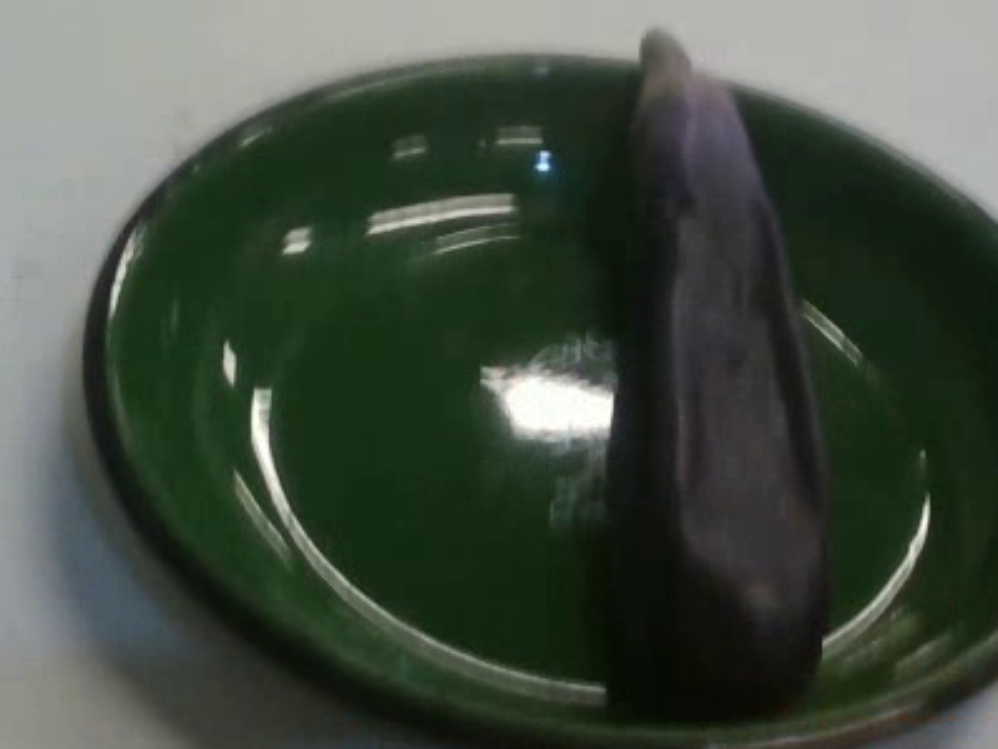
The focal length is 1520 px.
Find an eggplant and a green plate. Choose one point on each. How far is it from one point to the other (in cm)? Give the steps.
Eggplant: at (717, 456), depth ≈ 30.5 cm
Green plate: at (348, 350), depth ≈ 36.0 cm
Offset in the image plane ≈ 8.8 cm
Depth offset = 36.0 − 30.5 = 5.5 cm
Straight-line distance = √(offset in the image plane² + depth offset²) = √(8.8² + 5.5²) = 10.4 cm
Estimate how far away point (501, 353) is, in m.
0.37
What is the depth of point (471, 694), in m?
0.29
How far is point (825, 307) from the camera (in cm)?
39.4
